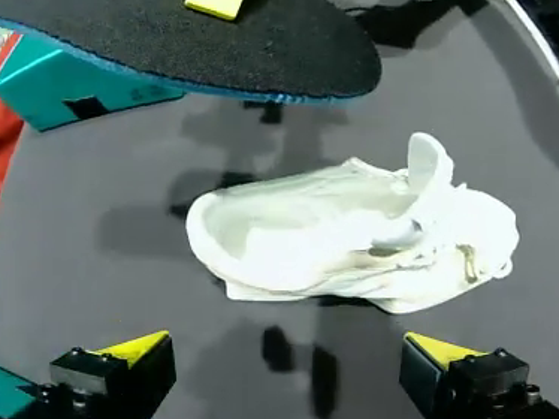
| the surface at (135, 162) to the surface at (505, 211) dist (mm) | 410 |
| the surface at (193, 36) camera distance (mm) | 100 |
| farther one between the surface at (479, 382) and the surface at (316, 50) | surface at (316, 50) |
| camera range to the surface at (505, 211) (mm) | 230 |
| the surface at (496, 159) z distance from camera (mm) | 312 |
